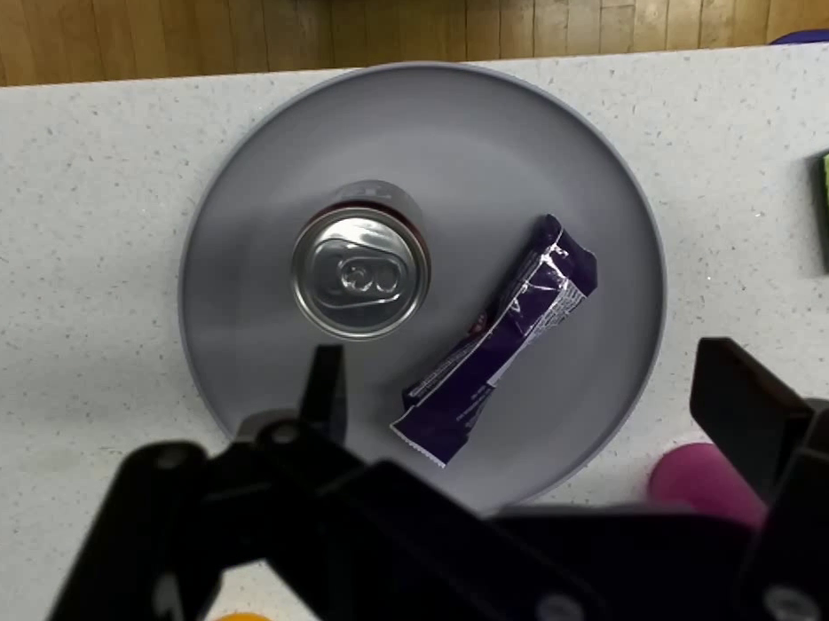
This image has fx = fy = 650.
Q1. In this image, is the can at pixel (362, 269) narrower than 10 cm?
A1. yes

